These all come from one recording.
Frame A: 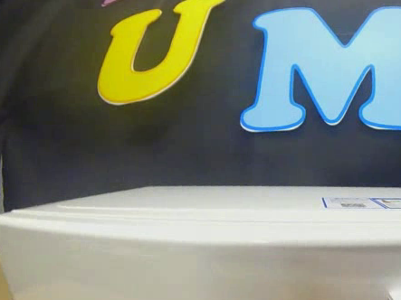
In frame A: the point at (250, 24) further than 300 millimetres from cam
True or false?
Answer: True.
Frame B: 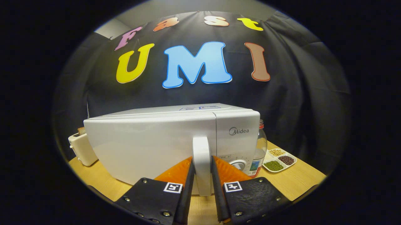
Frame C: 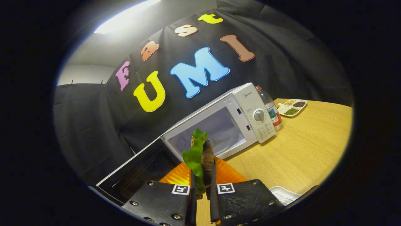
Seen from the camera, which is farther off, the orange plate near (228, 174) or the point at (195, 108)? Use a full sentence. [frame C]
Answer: Measured from the camera, the farther of the orange plate near (228, 174) and the point at (195, 108) is the point at (195, 108).
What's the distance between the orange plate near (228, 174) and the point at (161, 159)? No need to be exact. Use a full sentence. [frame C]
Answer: A straight line from the orange plate near (228, 174) to the point at (161, 159) would be 293 millimetres long.
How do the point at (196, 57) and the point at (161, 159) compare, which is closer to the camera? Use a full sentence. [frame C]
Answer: Weighing the point at (196, 57) against the point at (161, 159) for camera distance, the nearer is the point at (161, 159).
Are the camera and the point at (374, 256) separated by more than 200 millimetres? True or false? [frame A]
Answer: False.
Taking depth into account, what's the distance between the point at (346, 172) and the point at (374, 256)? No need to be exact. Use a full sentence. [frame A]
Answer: As the crow flies, the point at (346, 172) to the point at (374, 256) is 369 millimetres.
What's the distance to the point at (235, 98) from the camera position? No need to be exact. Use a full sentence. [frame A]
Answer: The point at (235, 98) has a depth from the camera of 536 millimetres.
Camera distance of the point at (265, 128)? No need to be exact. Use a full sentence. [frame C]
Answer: The z-distance from the camera to the point at (265, 128) is 307 millimetres.
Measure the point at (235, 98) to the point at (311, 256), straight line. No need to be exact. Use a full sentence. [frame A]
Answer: Measured in 3D, the distance from the point at (235, 98) to the point at (311, 256) is 454 millimetres.
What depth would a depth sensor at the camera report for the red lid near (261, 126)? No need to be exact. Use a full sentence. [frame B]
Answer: The distance from the camera to the red lid near (261, 126) comes out to 187 millimetres.
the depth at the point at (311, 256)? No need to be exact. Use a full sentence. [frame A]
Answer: The photo places the point at (311, 256) at a depth of 109 millimetres.
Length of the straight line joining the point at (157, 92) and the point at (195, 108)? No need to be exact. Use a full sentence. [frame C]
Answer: The point at (195, 108) lies at a distance from the point at (157, 92) of about 320 millimetres.
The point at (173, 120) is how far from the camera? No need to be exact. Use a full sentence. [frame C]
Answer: Measured from the camera, the point at (173, 120) is 734 millimetres away.
